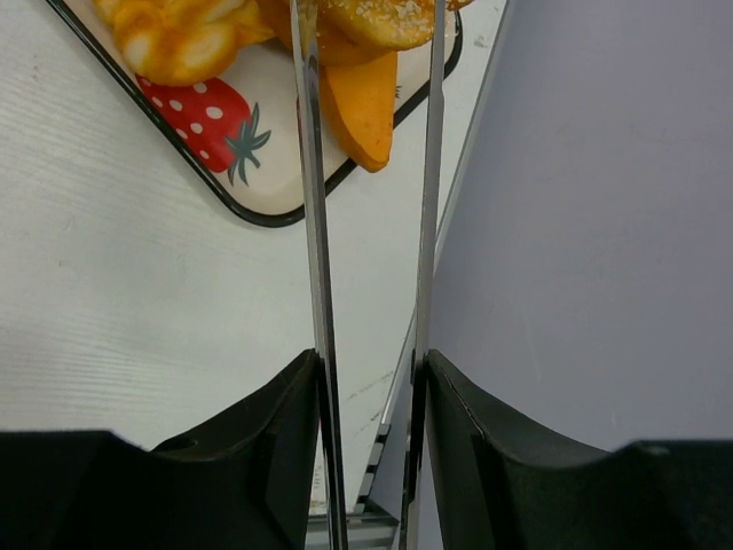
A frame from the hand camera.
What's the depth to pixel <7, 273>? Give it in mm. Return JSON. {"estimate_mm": 231}
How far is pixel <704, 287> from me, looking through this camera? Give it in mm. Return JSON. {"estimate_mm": 295}
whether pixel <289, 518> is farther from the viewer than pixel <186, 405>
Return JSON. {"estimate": false}
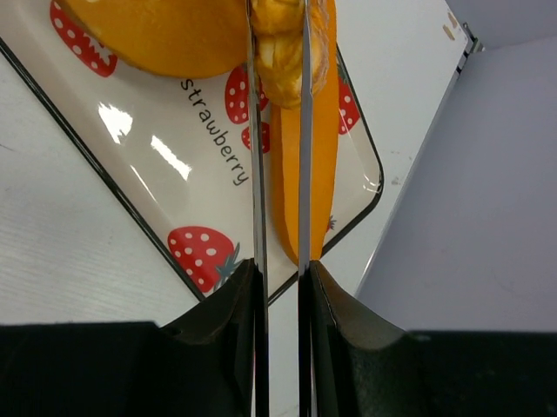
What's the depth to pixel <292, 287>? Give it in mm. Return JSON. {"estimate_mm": 399}
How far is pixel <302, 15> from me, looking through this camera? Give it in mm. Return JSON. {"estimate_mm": 164}
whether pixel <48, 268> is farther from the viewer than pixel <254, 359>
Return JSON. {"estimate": true}
